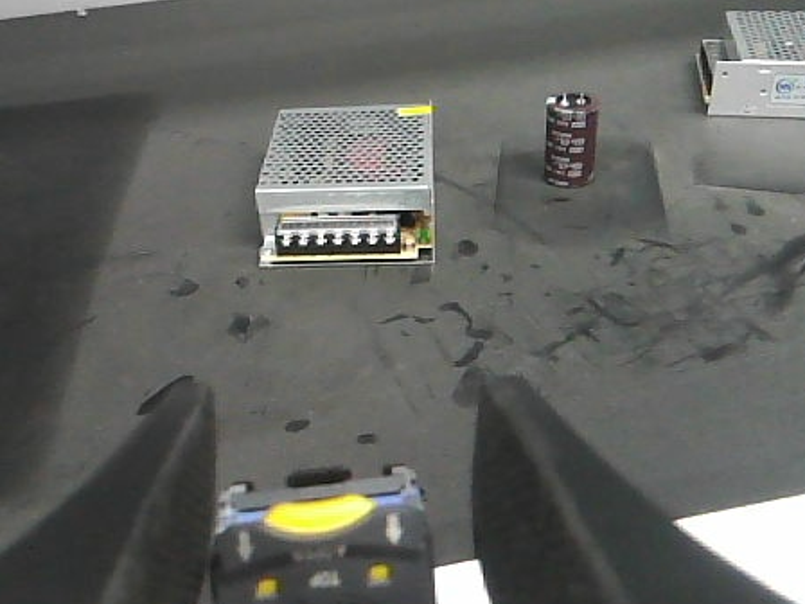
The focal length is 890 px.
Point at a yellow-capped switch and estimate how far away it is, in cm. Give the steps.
Position in the image: (309, 518)
Edge pixels: (265, 524), (371, 510)
Size in pixels = √((371 − 265)² + (524 − 510)²) = 107 px
Physical size ≈ 1.3 cm
Depth = focal length × physical size ÷ size in pixels = 890 × 1.3 ÷ 107 = 10.8 cm
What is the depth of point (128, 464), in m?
0.094
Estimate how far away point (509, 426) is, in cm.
10.1
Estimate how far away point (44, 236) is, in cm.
53.2
